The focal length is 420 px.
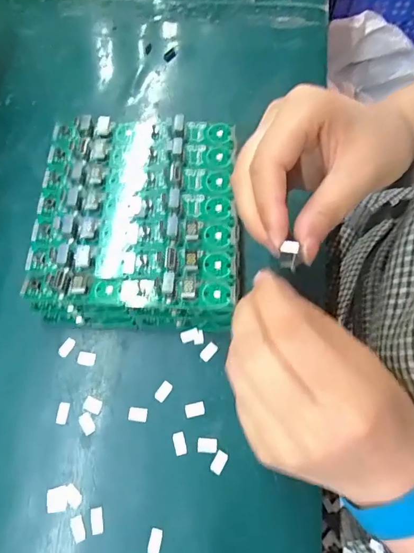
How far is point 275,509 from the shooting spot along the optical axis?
0.783 feet

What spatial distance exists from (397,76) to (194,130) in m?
0.83

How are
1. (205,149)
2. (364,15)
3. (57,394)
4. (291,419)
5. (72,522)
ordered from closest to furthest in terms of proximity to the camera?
(291,419) < (72,522) < (57,394) < (205,149) < (364,15)

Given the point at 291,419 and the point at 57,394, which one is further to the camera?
the point at 57,394

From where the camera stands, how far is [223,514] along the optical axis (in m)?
0.24

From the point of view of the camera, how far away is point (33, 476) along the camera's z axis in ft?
0.81

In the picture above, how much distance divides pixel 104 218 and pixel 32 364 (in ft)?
0.36

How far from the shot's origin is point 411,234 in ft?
0.78

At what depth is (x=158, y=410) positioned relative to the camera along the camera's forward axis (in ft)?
0.87

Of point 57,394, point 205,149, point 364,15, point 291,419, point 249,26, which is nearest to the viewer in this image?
point 291,419

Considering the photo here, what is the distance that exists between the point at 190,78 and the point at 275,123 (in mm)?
205

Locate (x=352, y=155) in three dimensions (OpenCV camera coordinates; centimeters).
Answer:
(7.1, -6.0, 21.5)

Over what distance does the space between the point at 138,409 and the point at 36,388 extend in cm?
6.9

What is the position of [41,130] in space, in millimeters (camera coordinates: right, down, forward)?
(-142, -124, 351)

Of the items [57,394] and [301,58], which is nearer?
[57,394]

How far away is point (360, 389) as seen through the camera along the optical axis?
0.16 m

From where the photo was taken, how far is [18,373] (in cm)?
27.2

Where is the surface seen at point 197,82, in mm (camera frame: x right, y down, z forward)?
(-10, -175, 383)

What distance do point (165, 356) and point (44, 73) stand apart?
284 mm

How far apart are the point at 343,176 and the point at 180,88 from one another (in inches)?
8.67

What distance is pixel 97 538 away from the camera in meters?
0.23

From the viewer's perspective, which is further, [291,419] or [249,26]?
[249,26]

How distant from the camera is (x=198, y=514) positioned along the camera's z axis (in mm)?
241
